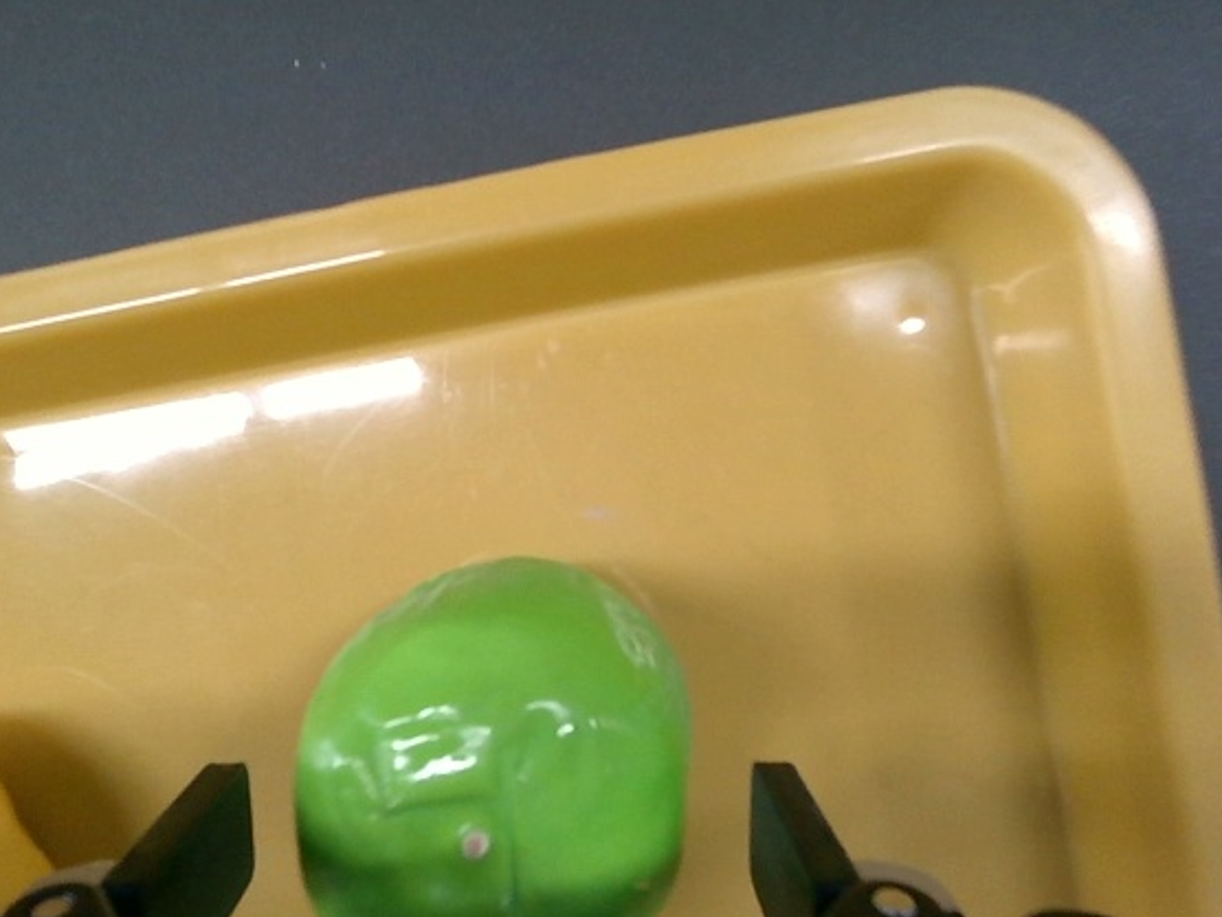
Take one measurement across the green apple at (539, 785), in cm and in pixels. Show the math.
True span ≈ 6.2 cm
Edges: (298, 767), (684, 796)
Apparent span = sqrt((684 - 298)^2 + (796 - 767)^2) = 387 px
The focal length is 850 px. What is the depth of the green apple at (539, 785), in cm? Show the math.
Distance from the camera = focal length * true span / apparent span = 850 * 6.2 / 387 = 13.6 cm
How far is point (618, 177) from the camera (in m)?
0.17
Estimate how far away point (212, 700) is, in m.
0.20
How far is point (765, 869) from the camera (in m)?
0.14
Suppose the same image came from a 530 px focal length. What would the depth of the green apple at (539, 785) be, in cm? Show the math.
Distance from the camera = focal length * true span / apparent span = 530 * 6.2 / 387 = 8.5 cm
